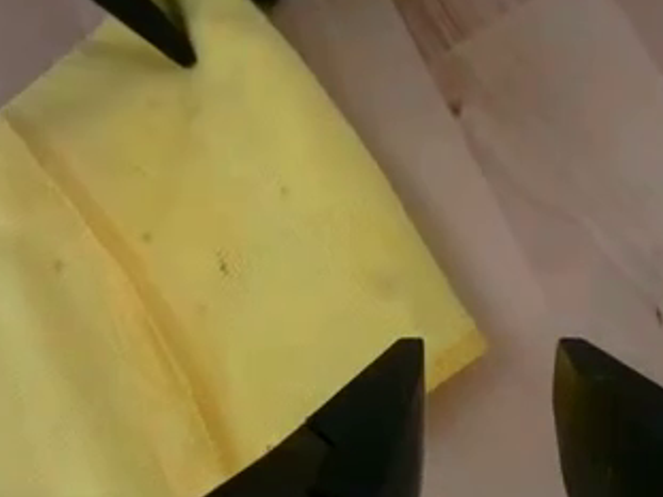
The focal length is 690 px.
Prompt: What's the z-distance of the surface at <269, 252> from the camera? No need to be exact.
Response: The surface at <269, 252> sits about 17 cm away.

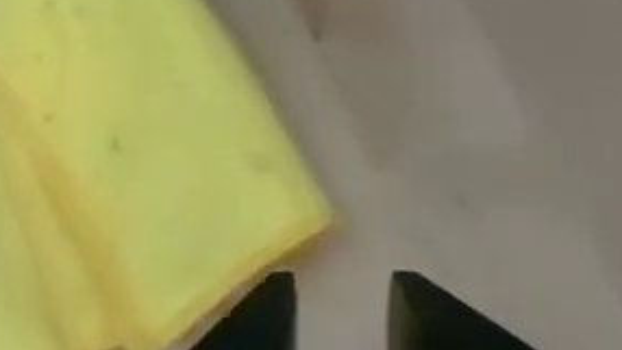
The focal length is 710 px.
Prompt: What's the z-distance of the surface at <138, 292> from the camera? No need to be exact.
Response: The surface at <138, 292> sits about 20 cm away.

